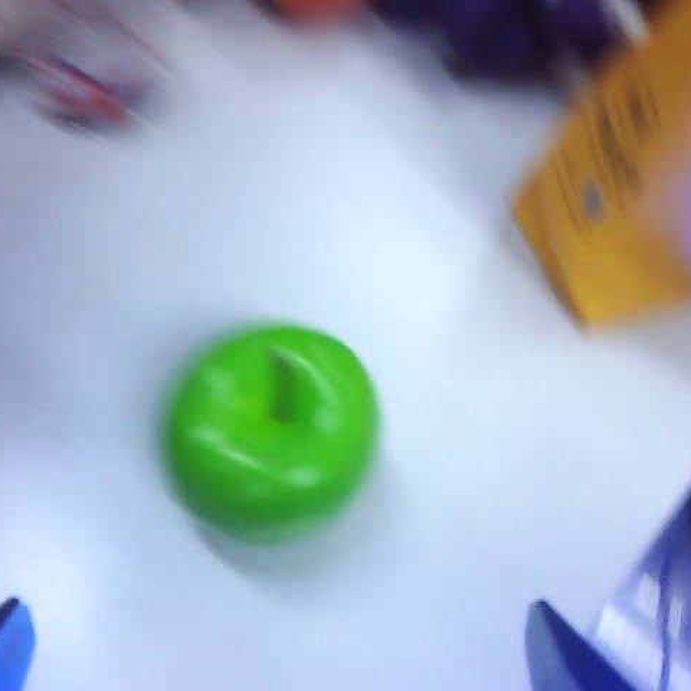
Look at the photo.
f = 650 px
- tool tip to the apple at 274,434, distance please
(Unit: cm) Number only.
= 11.8
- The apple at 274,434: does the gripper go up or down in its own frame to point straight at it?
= down
